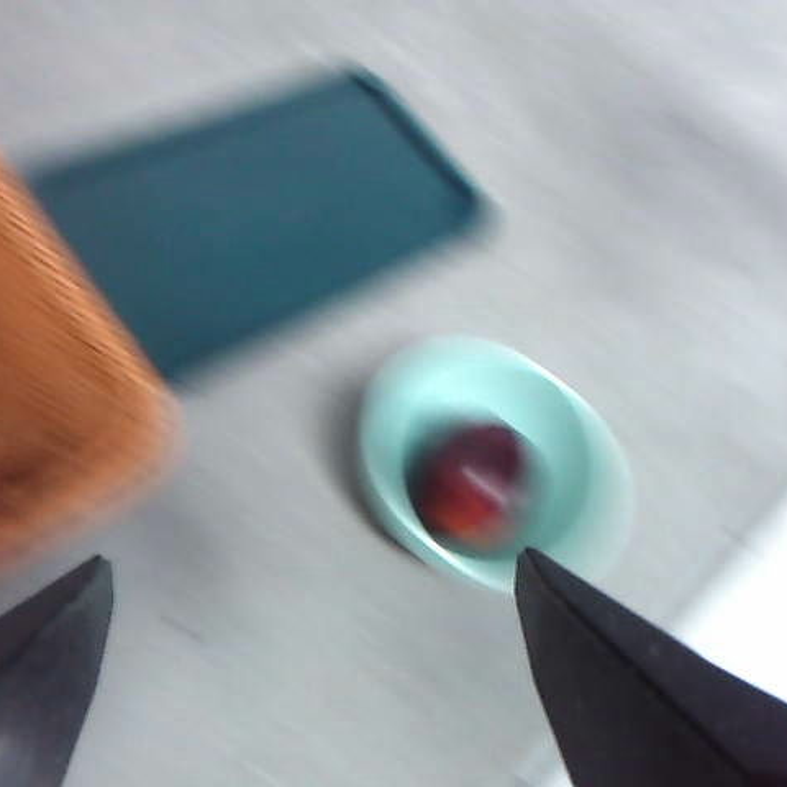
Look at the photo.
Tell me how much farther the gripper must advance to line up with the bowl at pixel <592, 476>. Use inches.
8.9 inches.

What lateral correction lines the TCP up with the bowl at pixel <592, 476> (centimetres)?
Right 13.5 centimetres.

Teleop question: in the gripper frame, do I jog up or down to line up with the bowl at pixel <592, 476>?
Down.

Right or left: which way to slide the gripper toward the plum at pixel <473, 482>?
Right.

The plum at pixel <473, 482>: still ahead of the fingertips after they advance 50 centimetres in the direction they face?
No.

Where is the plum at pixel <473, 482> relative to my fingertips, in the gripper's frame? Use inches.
Right 2.8 inches, down 3.4 inches, forward 8.0 inches.

